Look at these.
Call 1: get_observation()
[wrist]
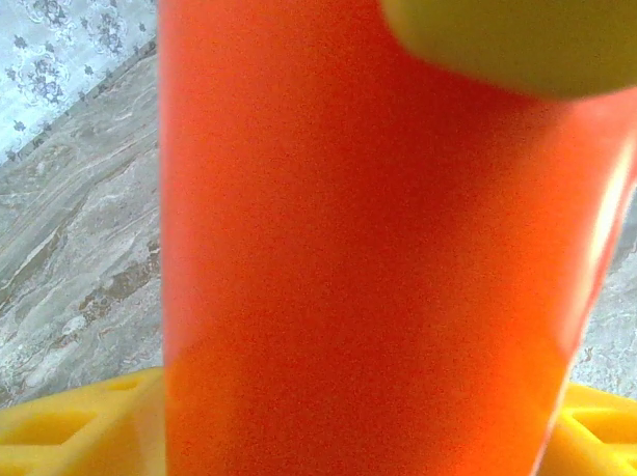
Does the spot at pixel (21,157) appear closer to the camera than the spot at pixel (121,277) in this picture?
no

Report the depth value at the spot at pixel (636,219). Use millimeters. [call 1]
338 millimetres

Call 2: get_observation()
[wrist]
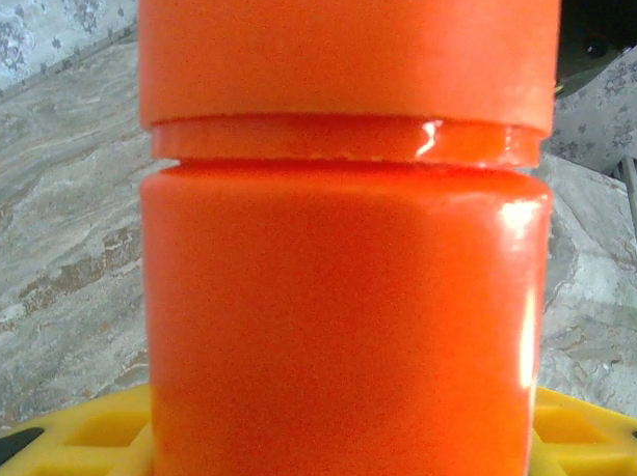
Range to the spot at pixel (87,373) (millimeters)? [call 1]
291 millimetres

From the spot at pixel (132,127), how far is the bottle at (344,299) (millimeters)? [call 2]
467 millimetres

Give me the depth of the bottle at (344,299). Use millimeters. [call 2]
44 millimetres

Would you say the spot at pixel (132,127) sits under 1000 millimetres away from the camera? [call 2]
yes

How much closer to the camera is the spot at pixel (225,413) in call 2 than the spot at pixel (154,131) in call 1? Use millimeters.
408 millimetres

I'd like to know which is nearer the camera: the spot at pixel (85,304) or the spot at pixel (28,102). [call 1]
the spot at pixel (85,304)

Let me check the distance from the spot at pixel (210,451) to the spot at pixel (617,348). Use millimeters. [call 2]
442 millimetres

